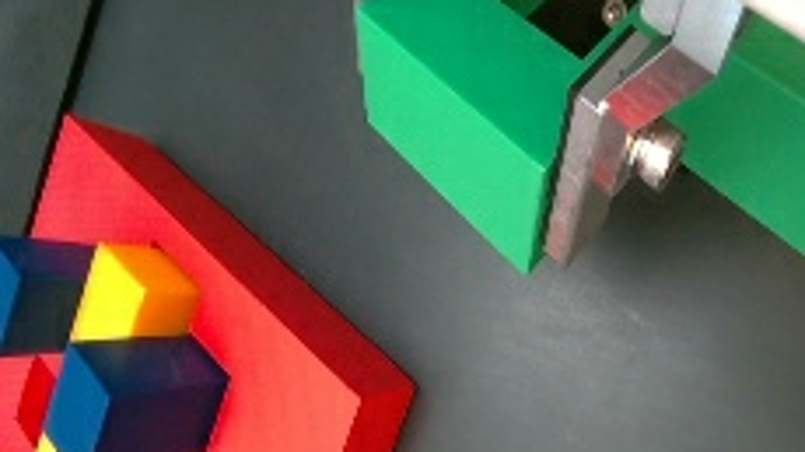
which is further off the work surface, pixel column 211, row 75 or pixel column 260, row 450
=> Pixel column 260, row 450.
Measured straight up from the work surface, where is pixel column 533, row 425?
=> 0.0 centimetres.
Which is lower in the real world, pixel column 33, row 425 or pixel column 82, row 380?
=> Pixel column 33, row 425.
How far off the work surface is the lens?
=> 24.2 centimetres.
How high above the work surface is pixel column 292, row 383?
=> 5.4 centimetres.
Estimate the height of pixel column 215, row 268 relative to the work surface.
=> 5.4 centimetres.
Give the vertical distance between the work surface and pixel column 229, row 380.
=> 5.4 centimetres.
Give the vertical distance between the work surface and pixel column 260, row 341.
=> 5.4 centimetres.
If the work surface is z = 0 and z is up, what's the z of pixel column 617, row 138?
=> 13.0 centimetres.
